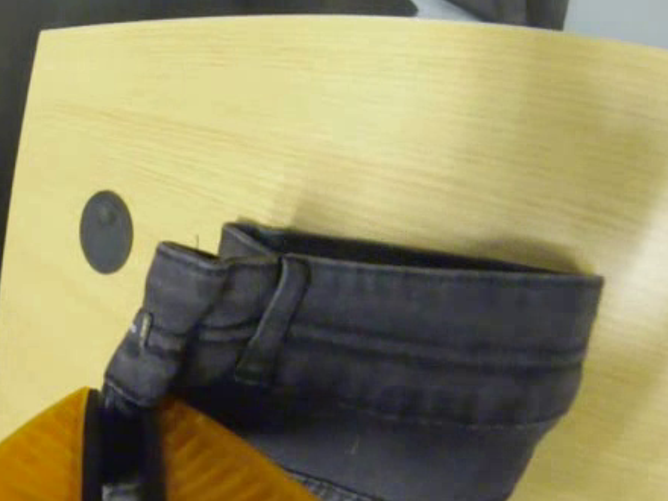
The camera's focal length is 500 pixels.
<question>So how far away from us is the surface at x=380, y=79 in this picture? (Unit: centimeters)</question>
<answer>~19.4 centimeters</answer>
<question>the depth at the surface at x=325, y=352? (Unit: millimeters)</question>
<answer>~159 millimeters</answer>
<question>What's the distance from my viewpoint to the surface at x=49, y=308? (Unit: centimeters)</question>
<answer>~32.3 centimeters</answer>
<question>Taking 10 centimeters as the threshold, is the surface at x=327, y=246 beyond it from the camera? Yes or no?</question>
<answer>yes</answer>
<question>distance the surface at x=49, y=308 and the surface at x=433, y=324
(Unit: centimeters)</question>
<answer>~29.9 centimeters</answer>
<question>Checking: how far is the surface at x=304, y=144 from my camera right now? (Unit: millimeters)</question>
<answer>~214 millimeters</answer>
